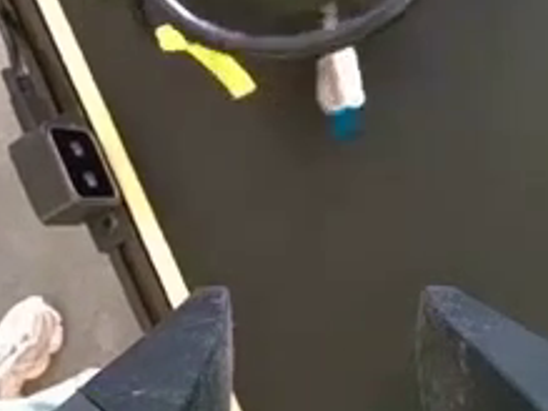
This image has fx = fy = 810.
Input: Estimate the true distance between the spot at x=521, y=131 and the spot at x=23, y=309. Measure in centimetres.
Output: About 110.2 cm
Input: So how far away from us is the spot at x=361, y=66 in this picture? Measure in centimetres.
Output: About 41.4 cm
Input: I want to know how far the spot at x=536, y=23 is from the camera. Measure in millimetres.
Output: About 393 mm
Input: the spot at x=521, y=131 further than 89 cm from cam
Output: No
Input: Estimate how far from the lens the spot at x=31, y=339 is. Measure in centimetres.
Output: About 131.2 cm
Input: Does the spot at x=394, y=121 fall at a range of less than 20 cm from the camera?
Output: No
